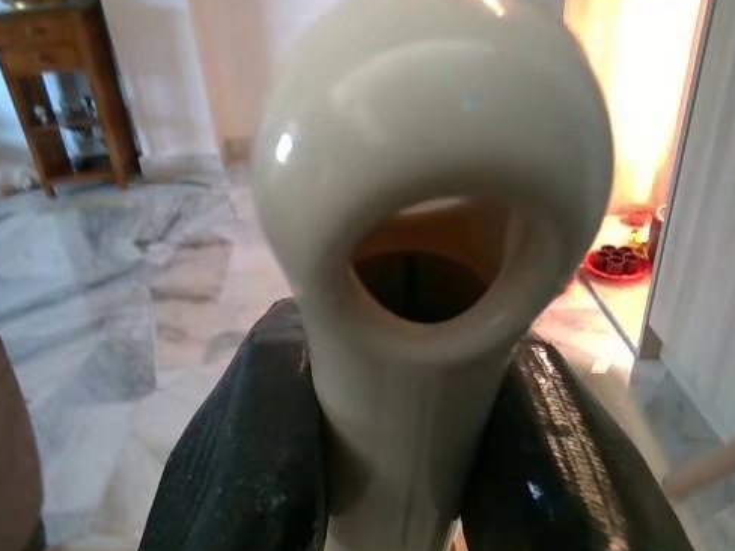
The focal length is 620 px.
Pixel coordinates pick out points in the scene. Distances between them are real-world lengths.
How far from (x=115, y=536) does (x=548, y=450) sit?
3.411ft

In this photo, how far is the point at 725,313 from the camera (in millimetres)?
942

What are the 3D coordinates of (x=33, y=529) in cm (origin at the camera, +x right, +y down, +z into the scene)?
(-48.5, 36.9, 87.1)

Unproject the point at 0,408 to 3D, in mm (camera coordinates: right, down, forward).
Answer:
(-484, 176, 792)

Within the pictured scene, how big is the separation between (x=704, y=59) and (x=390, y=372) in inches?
42.73

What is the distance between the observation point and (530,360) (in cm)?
7.4

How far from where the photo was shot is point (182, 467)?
2.44 inches

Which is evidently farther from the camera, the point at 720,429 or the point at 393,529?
the point at 720,429

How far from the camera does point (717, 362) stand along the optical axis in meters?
0.971

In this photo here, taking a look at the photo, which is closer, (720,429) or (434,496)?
(434,496)

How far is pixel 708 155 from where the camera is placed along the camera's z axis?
3.122ft

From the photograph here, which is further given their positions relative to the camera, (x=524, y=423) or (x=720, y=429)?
(x=720, y=429)

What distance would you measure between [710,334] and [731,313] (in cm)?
7.1

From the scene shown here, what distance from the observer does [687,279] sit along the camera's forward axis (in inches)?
41.00

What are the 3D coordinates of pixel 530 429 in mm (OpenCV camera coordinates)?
(18, 17, 67)

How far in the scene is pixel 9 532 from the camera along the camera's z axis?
0.792m

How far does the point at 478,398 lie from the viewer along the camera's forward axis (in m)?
0.063

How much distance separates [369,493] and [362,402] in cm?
1.7

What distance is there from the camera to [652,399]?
1122 mm

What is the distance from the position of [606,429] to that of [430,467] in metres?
0.019

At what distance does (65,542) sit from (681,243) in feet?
3.644
